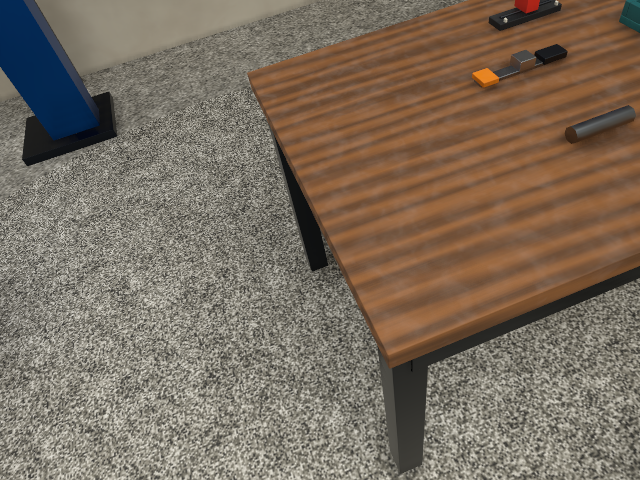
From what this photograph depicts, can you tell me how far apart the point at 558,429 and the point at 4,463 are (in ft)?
5.672

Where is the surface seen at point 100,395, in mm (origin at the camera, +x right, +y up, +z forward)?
(-761, -539, 1657)

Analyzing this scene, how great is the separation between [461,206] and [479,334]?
0.232 metres

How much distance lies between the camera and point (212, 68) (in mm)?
2959

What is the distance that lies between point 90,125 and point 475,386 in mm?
2350

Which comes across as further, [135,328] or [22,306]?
[22,306]

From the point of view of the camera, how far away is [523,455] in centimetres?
134.4

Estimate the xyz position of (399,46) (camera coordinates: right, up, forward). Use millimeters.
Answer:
(209, 510, 1260)

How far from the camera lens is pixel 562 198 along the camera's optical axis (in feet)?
2.813

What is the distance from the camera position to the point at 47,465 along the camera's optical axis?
1528mm

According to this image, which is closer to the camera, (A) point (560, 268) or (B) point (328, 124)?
(A) point (560, 268)

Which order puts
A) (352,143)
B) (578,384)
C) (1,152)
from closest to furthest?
(352,143) < (578,384) < (1,152)

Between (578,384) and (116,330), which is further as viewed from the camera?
(116,330)

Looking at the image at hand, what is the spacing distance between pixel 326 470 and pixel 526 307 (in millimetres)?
902

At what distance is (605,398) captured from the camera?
55.42 inches

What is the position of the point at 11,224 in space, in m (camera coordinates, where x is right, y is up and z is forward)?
(-1.486, 0.075, 2.304)

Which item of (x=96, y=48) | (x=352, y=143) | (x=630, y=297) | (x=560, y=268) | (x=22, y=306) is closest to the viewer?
(x=560, y=268)

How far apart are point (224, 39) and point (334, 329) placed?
2.325m

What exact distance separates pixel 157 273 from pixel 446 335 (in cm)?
150.5

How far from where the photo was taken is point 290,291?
181.5 centimetres

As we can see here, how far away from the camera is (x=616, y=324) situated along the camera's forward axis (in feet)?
5.068

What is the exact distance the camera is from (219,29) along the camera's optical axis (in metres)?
3.230

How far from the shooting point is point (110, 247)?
2106mm
